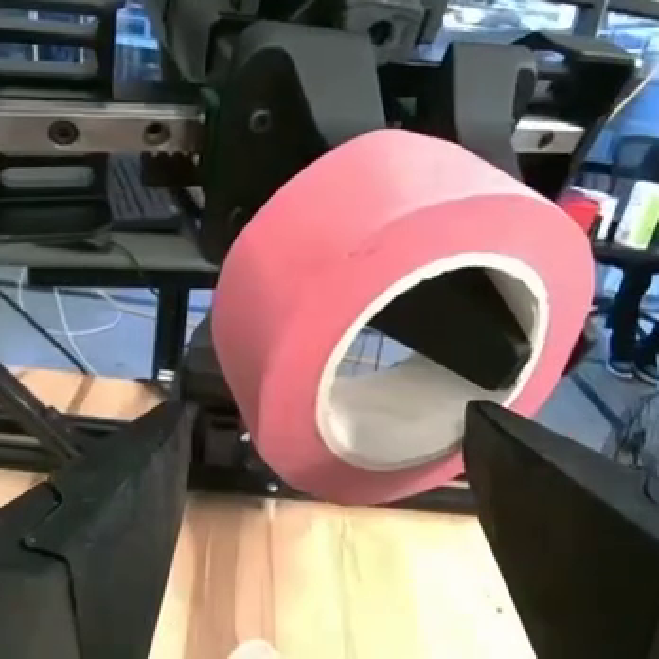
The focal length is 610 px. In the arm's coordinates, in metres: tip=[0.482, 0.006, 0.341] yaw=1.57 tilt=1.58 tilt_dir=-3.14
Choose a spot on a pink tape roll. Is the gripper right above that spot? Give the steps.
Pink tape roll: pixel (402, 211)
Spot straight below the gripper: (337, 421)
Error right in the picture: about 0.000 m
Error up in the picture: about -0.016 m (measured parallel to the ground, though from here the point appears above the landing spot)
Picture right, in the arm's axes = (cos(yaw), sin(yaw)) = (cos(1.57), sin(1.57)) = (0.001, 1.000)
Picture up, in the arm's axes = (-sin(yaw), cos(yaw)) = (-1.000, 0.001)
Move = error right * picture right + error up * picture up = 0.000 * (0.001, 1.000) + (-0.016) * (-1.000, 0.001) = (0.016, 0.000) m
Goal = tip + move = (0.482, 0.006) + (0.016, 0.000) = (0.498, 0.006) m
Distance to move = sqrt(0.016^2 + 0.000^2) = 0.016 m
Lined up (within 0.02 m)? 0.016 < 0.02, so yes
